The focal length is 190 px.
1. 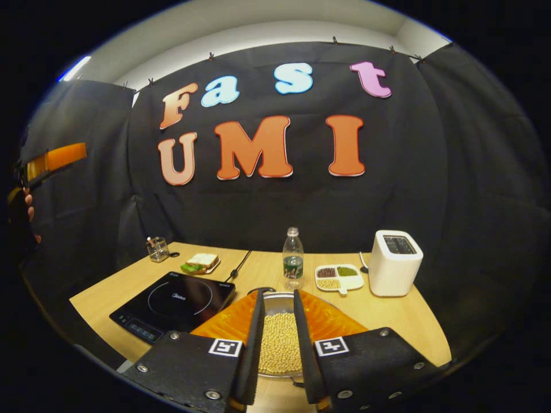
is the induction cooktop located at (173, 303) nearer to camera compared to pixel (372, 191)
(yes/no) Yes.
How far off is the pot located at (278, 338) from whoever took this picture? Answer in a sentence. The distance between the lens and the pot located at (278, 338) is 11.2 inches.
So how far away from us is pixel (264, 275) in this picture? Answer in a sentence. Pixel (264, 275) lies at roughly 23.5 inches from the camera.
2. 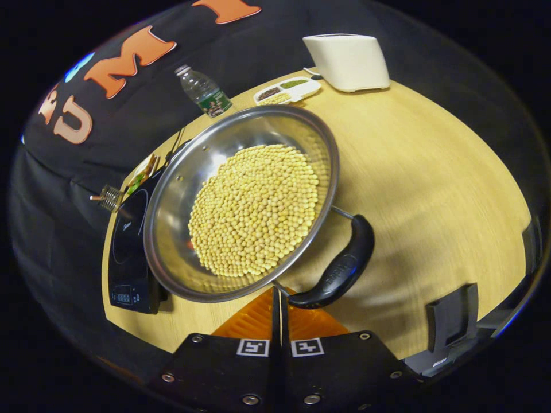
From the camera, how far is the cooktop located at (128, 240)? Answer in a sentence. Measured from the camera, the cooktop located at (128, 240) is 10.7 inches away.
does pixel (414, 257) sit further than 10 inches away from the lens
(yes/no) No.
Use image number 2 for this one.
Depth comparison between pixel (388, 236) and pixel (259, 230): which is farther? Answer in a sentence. Seen from the camera, of pixel (388, 236) and pixel (259, 230) the further one is pixel (259, 230).
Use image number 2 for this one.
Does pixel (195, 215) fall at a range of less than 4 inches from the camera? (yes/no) No.
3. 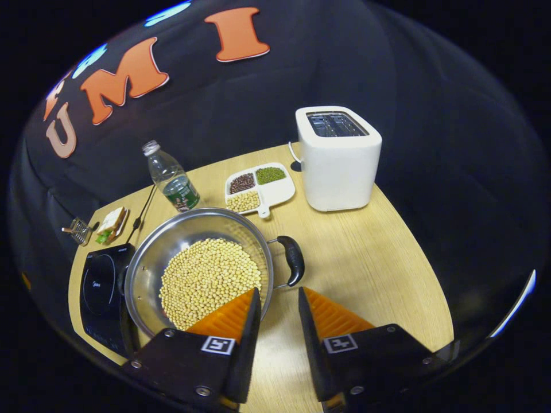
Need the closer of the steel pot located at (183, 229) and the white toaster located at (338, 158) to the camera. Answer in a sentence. Looking at the steel pot located at (183, 229) and the white toaster located at (338, 158), the camera sits closer to the white toaster.
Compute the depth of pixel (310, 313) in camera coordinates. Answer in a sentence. The distance from the camera to pixel (310, 313) is 3.8 inches.
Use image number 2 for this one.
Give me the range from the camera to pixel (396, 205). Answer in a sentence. The range from the camera to pixel (396, 205) is 6.0 inches.
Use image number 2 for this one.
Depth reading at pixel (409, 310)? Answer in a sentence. The z-distance from the camera to pixel (409, 310) is 3.9 inches.
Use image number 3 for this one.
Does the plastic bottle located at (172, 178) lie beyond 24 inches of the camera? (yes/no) No.
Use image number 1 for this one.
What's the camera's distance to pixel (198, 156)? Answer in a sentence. From the lens, pixel (198, 156) is about 30.5 inches away.
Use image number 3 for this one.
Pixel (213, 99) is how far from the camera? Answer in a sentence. The camera is separated from pixel (213, 99) by 18.6 inches.
